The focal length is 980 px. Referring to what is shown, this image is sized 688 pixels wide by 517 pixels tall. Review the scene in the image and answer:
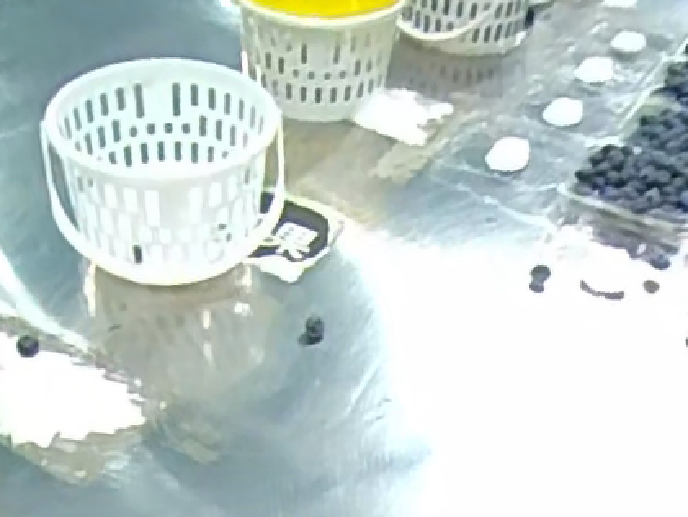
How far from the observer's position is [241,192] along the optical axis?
82.5 centimetres

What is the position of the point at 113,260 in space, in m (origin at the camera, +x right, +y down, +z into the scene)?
(-0.192, 0.002, 0.816)

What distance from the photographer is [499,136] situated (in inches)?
40.36

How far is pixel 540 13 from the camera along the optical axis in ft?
4.272

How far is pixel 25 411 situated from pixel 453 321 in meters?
0.381

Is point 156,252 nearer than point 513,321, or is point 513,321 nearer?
point 156,252

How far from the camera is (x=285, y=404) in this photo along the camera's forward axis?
699mm

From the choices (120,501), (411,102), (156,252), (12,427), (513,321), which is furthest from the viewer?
(411,102)

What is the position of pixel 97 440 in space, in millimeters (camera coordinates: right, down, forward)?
(-173, 128, 686)

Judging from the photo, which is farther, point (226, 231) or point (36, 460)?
point (226, 231)

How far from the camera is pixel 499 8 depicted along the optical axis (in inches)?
45.59

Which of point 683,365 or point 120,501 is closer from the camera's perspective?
point 120,501

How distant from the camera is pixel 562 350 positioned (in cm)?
90.0

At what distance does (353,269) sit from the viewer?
882 mm

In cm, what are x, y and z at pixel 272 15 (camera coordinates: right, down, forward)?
(-7.8, -26.5, 106.7)

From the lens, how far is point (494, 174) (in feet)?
3.161

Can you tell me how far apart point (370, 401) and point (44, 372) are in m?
0.241

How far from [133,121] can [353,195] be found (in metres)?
0.220

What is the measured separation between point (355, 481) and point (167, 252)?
280 millimetres

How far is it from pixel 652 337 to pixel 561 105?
0.997 feet

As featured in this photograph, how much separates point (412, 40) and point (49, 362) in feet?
2.001

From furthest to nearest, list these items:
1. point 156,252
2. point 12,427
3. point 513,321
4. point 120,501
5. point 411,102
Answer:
point 411,102 > point 513,321 > point 156,252 > point 12,427 > point 120,501

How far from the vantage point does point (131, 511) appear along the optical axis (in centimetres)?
61.4
